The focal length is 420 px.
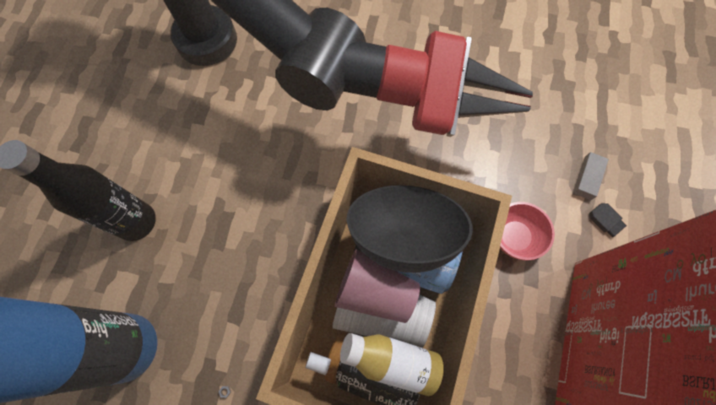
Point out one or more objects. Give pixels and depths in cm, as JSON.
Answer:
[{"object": "bottle", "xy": [393, 363], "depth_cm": 42.2}, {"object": "bowl", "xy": [409, 228], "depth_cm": 52.4}, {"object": "cup", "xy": [376, 290], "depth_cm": 44.4}, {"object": "cap", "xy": [317, 363], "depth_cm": 47.9}]

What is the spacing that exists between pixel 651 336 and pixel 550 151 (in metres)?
0.327

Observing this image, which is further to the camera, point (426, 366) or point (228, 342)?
point (228, 342)

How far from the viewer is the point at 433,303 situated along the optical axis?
52.0 cm

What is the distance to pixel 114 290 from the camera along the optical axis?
1.929ft

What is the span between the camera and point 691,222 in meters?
0.380

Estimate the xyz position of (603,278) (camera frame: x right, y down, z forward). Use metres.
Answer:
(0.293, 0.091, 0.505)

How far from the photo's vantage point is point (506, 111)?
1.652ft

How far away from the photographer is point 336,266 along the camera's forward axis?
0.592 meters

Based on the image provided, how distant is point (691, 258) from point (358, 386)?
35.1 cm

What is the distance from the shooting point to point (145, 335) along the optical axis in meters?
0.539

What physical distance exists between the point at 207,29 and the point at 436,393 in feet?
2.028

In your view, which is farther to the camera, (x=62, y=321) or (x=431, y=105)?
(x=431, y=105)

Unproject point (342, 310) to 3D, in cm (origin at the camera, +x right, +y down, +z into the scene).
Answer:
(-1.8, 12.6, 49.7)

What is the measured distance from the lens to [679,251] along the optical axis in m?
0.386

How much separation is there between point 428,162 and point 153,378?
482mm

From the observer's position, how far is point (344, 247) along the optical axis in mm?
601

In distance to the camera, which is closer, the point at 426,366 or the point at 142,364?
the point at 426,366
